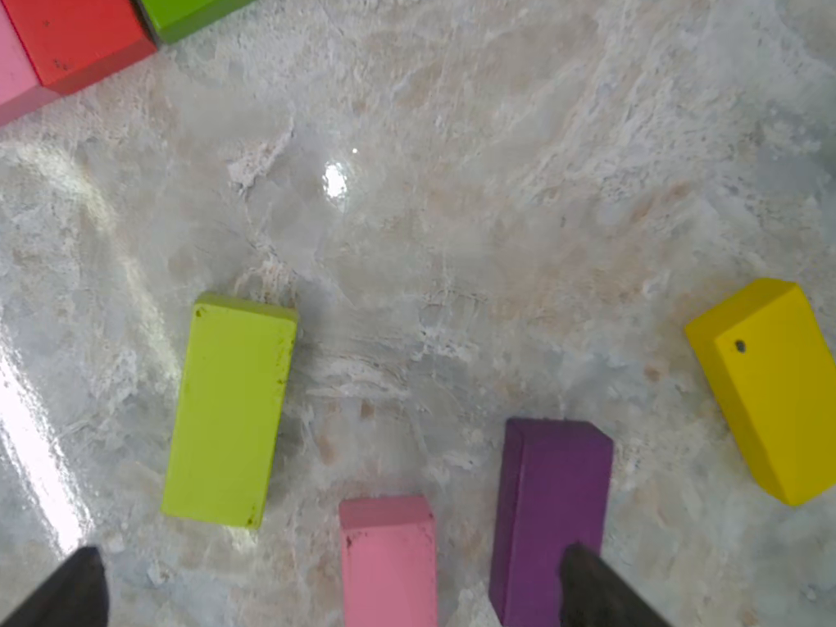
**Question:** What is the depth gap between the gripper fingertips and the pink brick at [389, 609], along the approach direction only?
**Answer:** The pink brick at [389, 609]: 44 mm.

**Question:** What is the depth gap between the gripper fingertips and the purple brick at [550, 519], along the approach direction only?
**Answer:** The purple brick at [550, 519]: 57 mm.

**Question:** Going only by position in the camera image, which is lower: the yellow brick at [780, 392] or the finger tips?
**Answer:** In the camera image, the finger tips appear lower than the yellow brick at [780, 392].

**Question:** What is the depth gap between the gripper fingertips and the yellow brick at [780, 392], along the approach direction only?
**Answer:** The yellow brick at [780, 392]: 74 mm.

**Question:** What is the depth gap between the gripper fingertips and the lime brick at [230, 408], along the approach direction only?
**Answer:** The lime brick at [230, 408]: 61 mm.

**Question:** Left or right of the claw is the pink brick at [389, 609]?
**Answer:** Right, judging by the image.

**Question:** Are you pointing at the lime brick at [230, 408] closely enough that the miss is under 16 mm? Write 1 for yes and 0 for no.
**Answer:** 0

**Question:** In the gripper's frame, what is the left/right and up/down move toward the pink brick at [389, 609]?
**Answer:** The alignment correction needed for the pink brick at [389, 609] in gripper coordinates is 14 mm to the right and 77 mm down.

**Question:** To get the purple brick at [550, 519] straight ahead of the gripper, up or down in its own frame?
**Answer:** Shift down.

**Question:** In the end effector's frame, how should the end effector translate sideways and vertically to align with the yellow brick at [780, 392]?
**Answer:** Move 135 mm to the right and 22 mm down.

